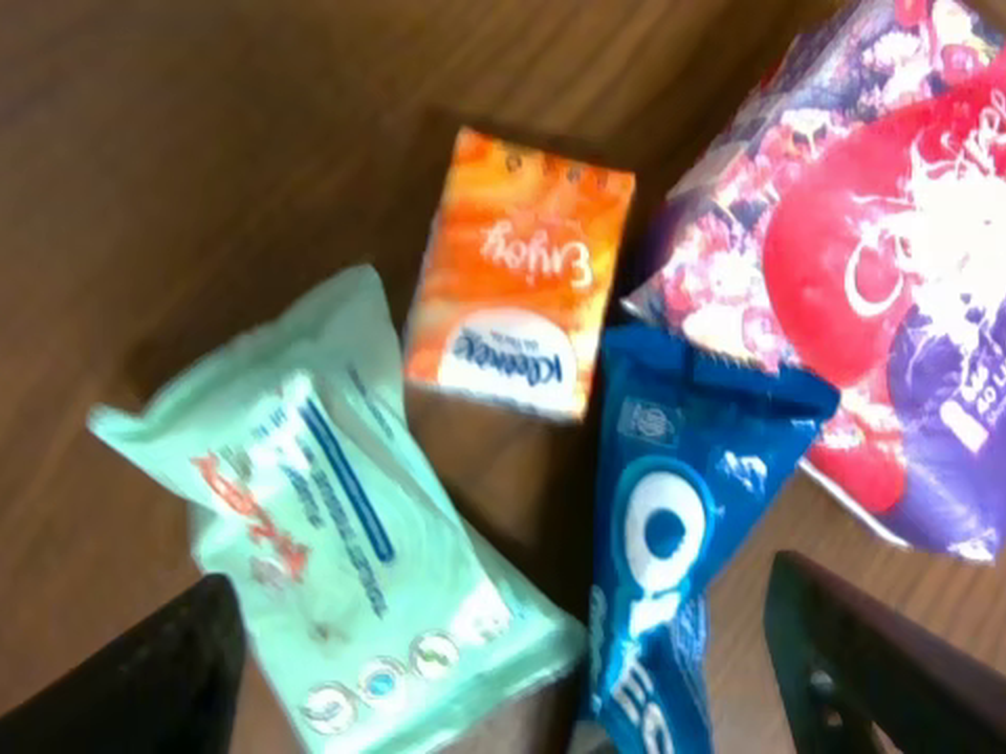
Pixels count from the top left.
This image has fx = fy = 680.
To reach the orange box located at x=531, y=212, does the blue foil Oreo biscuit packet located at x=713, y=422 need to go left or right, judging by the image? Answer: left
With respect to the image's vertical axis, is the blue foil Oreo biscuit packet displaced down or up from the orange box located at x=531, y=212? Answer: down
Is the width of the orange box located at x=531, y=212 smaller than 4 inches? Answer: yes
